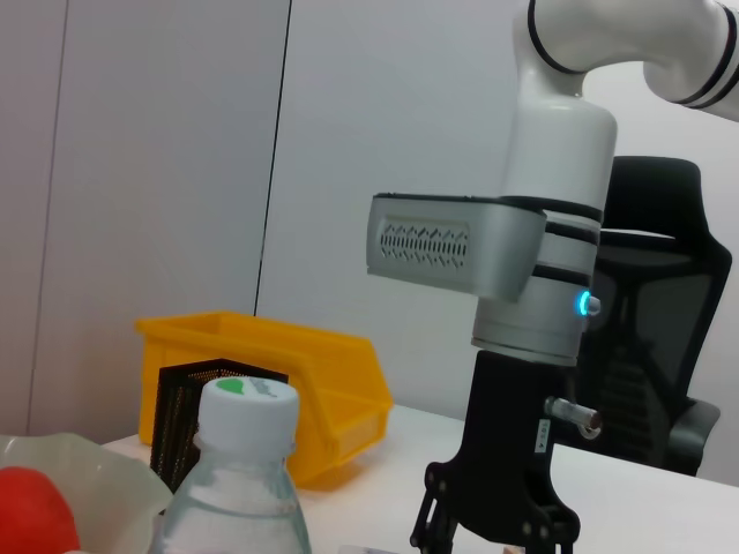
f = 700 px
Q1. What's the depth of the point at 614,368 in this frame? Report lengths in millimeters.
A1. It's about 1711 mm away.

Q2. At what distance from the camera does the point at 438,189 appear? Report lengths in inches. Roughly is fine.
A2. Around 37 in.

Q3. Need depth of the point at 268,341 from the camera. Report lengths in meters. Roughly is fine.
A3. Its depth is about 0.74 m.

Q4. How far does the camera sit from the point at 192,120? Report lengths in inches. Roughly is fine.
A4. Around 32 in.

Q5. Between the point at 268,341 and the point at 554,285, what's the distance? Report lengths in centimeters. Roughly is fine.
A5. Best guess: 44 cm.

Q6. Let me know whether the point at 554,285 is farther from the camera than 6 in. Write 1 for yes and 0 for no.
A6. 1

